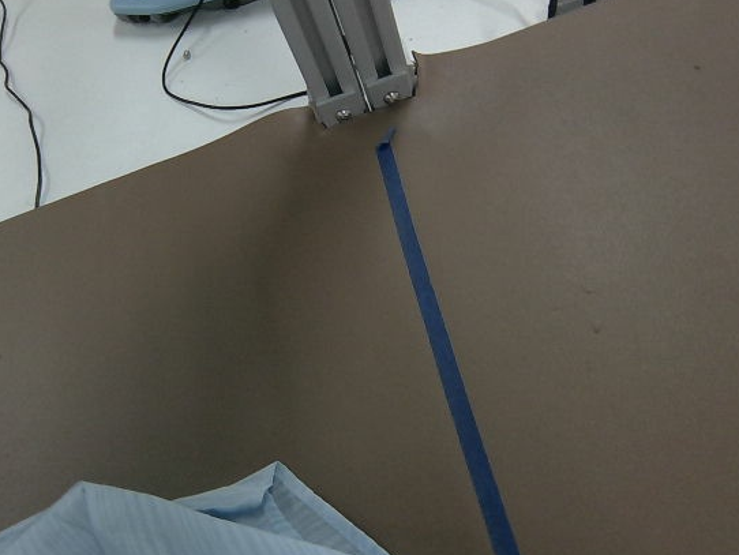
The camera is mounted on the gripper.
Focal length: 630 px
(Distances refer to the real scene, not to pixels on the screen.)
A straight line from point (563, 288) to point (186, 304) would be 220 millimetres long.
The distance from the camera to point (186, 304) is 384 millimetres.
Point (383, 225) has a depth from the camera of 374 millimetres.
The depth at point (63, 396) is 376 millimetres.
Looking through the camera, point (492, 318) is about 329 millimetres away.
